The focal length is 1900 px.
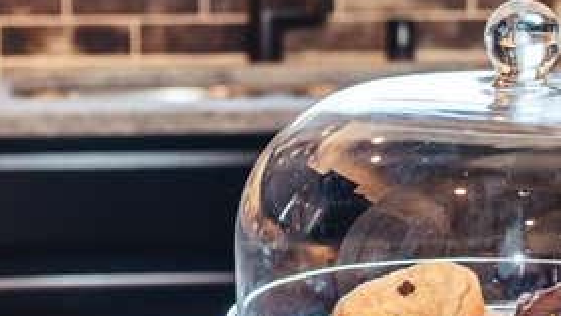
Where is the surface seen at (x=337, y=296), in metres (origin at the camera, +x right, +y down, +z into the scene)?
(0.04, 0.09, 1.23)

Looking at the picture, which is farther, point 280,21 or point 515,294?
point 280,21

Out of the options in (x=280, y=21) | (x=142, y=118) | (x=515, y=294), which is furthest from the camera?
(x=280, y=21)

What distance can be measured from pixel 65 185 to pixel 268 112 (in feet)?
1.00

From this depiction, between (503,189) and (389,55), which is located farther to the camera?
(389,55)

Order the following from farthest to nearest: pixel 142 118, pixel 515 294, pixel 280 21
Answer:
pixel 280 21 > pixel 142 118 > pixel 515 294

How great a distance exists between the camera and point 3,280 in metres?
2.72

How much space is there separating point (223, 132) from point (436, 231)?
4.93 ft

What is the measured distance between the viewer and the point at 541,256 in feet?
3.97

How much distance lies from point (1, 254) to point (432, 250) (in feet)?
5.13

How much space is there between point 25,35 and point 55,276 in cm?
74

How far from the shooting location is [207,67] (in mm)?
3329

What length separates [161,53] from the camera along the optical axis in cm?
338

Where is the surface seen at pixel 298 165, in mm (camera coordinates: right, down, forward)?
(12, 5, 1266)

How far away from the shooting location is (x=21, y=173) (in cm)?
270

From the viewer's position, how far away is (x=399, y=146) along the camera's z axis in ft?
3.98

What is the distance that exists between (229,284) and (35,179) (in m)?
0.31

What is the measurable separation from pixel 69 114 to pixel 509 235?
153 cm

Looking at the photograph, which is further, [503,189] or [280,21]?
[280,21]

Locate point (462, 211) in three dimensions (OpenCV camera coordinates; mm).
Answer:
(117, 35, 1221)

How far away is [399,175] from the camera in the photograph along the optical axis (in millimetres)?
1220

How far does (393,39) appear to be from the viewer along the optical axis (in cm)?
335

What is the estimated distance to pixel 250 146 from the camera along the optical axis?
273 centimetres
